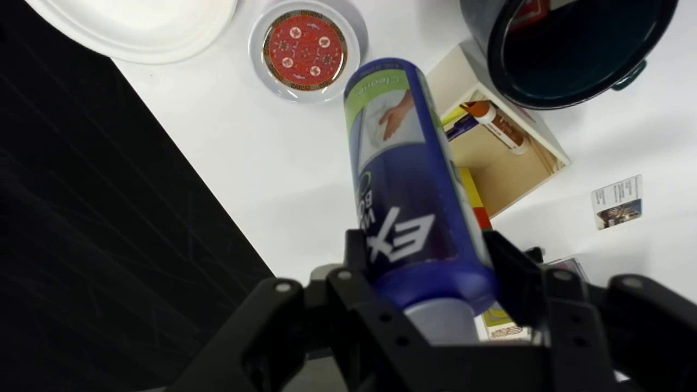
What depth does the camera see the red-centred dish at pixel column 305, row 51 at, in centimeters? Answer in JSON. -> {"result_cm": 31.4}
Compare the depth of the spot at pixel column 206, row 41 and the spot at pixel column 59, row 155; which is closer to the camera? Answer in JSON. -> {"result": "spot at pixel column 206, row 41"}
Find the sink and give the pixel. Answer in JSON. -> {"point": null}
Point to the blue bottle. Answer in JSON. -> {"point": [405, 164]}
